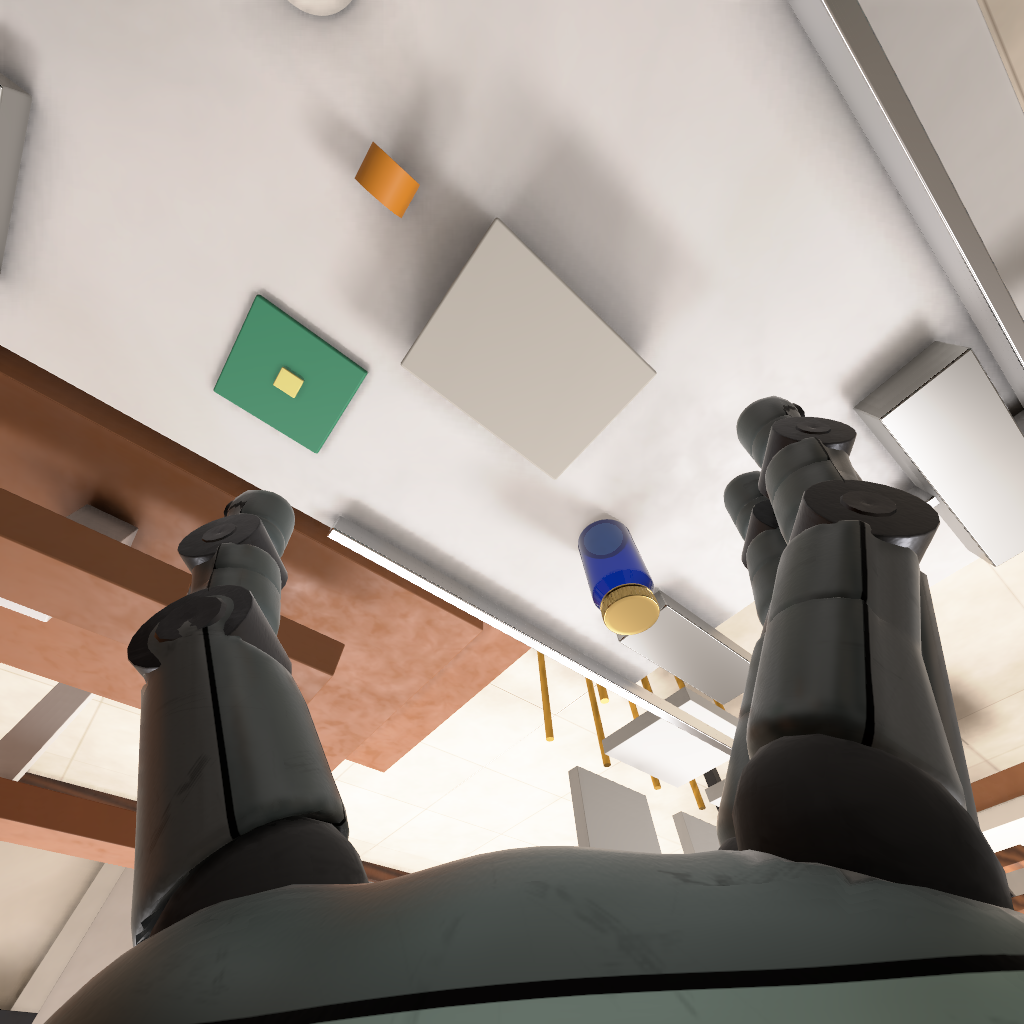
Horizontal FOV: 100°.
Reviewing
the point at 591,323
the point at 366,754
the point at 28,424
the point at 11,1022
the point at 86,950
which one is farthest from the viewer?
the point at 86,950

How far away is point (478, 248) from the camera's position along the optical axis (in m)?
0.28

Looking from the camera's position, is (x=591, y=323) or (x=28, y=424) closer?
(x=591, y=323)

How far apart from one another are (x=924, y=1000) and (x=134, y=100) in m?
0.48

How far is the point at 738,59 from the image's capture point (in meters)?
0.28

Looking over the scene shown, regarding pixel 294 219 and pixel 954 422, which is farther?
pixel 954 422

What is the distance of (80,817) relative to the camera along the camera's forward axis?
723 millimetres

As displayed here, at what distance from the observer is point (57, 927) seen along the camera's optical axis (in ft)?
6.66

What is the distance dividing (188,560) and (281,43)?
36.6 cm

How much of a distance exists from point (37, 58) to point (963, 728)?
12.417 ft

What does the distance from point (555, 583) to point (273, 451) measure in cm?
33.8

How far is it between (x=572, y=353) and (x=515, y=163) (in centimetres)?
14.1

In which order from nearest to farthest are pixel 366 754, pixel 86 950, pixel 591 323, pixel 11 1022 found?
pixel 591 323 < pixel 366 754 < pixel 11 1022 < pixel 86 950

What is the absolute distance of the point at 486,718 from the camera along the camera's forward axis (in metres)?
2.16

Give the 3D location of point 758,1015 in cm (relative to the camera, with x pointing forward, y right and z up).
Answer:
(2.3, 1.3, -2.7)

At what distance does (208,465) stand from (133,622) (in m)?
0.20

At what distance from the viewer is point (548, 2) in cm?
26.7

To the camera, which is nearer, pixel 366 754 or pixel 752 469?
pixel 752 469

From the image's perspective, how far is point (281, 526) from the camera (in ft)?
0.39

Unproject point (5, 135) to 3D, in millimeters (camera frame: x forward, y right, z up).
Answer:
(281, -335, 249)

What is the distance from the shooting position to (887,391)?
0.39 m

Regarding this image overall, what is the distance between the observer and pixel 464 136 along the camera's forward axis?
300 millimetres

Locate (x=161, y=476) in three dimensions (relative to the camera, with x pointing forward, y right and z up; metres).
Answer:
(0.515, -0.425, 0.043)
